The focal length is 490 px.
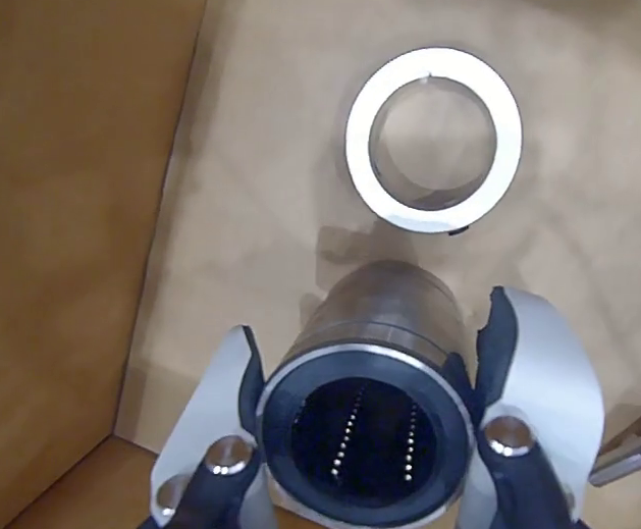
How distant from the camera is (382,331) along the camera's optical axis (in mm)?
98

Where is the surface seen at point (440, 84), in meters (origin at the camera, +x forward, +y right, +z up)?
(0.145, 0.034, 0.052)

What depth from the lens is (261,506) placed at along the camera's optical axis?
0.085 meters

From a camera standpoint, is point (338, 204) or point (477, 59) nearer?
point (477, 59)

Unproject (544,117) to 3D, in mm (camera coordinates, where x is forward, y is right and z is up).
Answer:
(140, 64, 43)

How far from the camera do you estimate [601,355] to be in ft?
0.492

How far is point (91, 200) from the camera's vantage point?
0.141m

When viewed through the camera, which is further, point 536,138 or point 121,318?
point 121,318

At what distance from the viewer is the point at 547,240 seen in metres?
0.147

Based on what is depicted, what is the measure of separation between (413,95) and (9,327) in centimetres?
12.6

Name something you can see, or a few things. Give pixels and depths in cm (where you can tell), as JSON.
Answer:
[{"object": "cylindrical metal bearing", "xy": [360, 436], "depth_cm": 10.8}, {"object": "flat metal ring", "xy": [360, 139]}]

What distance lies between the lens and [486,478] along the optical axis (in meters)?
0.075

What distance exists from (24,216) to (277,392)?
73mm

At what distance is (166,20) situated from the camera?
14.3 centimetres

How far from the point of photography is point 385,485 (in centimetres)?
10.1

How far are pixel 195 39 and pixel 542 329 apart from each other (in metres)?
0.131

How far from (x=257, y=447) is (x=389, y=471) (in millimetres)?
34

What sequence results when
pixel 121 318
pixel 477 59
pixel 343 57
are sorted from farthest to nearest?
pixel 121 318 > pixel 343 57 > pixel 477 59
